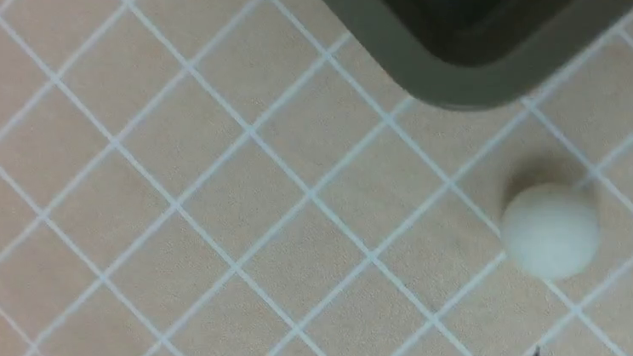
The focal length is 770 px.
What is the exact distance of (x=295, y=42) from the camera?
339mm

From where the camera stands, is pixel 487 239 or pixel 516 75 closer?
pixel 516 75

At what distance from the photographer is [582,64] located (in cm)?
31.6

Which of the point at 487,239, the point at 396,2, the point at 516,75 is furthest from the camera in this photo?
the point at 487,239

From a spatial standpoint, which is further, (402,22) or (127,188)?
(127,188)

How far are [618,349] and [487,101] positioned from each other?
14.5 centimetres

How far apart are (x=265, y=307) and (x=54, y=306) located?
97 millimetres

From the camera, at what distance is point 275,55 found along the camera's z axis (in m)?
0.341

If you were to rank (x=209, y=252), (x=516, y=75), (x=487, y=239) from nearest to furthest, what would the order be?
1. (x=516, y=75)
2. (x=487, y=239)
3. (x=209, y=252)

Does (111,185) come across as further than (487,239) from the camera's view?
Yes

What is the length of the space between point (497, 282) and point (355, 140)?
8.7 cm

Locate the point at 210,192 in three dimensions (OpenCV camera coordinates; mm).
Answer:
(-47, 7, 346)

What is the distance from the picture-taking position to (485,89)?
0.772ft

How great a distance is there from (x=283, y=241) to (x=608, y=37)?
16.3cm

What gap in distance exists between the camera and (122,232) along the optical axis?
0.353 meters

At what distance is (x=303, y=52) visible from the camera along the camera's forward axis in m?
0.339

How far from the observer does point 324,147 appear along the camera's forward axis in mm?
336

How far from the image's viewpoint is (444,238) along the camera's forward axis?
32.7cm

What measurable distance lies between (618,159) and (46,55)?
10.00 inches

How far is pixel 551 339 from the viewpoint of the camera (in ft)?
1.043

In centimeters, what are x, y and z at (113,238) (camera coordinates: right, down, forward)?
(-9.1, 2.8, 35.4)

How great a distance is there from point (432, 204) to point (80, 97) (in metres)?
0.164

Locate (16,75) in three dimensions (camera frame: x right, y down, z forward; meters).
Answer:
(-0.134, -0.045, 0.362)
